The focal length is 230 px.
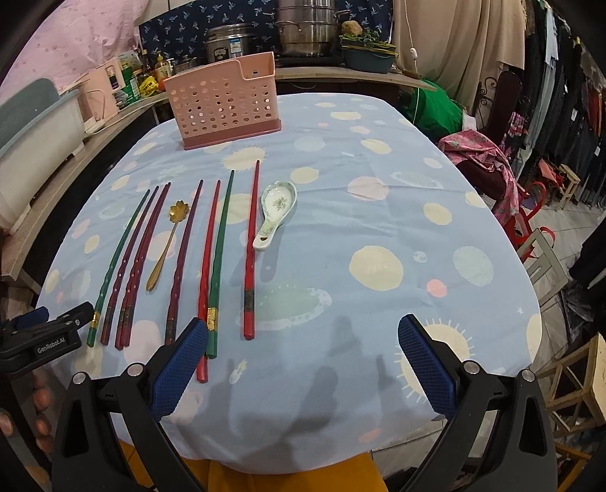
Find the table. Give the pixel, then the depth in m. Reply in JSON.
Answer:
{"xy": [341, 208], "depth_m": 0.240}

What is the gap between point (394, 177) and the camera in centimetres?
27.1

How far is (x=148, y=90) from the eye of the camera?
2.393 feet

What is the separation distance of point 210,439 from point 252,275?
0.14m

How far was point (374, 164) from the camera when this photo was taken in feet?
0.95

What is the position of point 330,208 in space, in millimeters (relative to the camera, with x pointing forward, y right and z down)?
(240, 26, -47)

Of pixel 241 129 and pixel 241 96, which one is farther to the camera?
pixel 241 129

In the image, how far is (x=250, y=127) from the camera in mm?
353

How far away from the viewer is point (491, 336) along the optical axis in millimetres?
144

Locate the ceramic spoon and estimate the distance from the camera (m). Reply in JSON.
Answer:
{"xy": [274, 211], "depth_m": 0.237}

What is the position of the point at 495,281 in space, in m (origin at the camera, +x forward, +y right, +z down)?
(0.175, 0.191, 0.027)

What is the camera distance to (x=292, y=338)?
0.533 ft

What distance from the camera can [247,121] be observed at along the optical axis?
0.34 metres

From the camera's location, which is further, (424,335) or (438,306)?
(438,306)

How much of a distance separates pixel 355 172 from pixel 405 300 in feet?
0.57

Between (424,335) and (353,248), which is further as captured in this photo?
(353,248)

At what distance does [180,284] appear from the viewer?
0.19m

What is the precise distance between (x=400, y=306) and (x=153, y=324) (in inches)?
8.30

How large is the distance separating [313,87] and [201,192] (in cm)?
76.9
